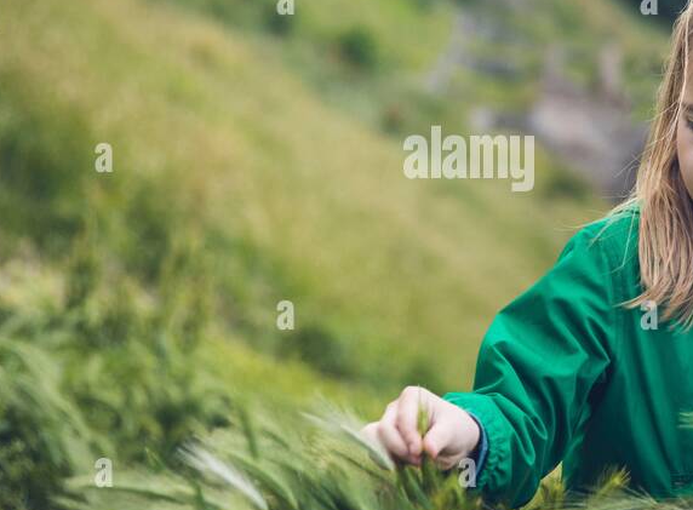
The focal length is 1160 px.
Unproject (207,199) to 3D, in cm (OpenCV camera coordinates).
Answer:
(-107, -44, 919)

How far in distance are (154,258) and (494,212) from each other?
586 inches

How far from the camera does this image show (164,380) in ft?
14.0

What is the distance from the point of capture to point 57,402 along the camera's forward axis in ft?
11.9

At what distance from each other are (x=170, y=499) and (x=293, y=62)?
24.7m

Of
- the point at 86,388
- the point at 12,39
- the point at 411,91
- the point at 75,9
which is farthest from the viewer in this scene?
the point at 411,91

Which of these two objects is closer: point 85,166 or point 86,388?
point 86,388

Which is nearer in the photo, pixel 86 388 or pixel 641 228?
pixel 641 228

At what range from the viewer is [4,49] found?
861 cm

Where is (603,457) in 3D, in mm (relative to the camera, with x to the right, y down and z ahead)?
(528, 416, 2350)

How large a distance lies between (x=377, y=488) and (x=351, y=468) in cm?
6

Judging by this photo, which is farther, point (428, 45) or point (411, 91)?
point (428, 45)

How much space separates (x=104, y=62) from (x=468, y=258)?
242 inches

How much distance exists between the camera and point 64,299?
4924mm

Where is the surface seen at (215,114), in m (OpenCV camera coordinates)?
(-1.48, -1.60, 13.35)

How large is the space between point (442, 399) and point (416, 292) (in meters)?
10.1

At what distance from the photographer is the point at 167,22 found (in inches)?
694

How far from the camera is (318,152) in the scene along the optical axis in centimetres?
1563

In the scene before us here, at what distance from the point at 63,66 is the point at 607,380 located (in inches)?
308

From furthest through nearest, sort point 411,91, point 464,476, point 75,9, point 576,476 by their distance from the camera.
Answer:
point 411,91
point 75,9
point 576,476
point 464,476

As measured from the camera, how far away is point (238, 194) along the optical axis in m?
10.1

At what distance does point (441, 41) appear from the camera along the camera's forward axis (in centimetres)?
4021

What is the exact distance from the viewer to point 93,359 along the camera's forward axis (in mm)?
4282
